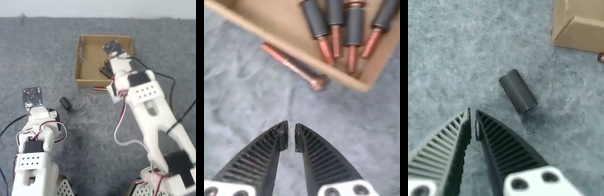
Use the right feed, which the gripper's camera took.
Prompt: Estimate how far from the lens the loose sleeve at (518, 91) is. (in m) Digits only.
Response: 0.159

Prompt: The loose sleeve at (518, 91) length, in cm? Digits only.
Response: 3.4

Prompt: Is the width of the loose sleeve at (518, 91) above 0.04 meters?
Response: nope

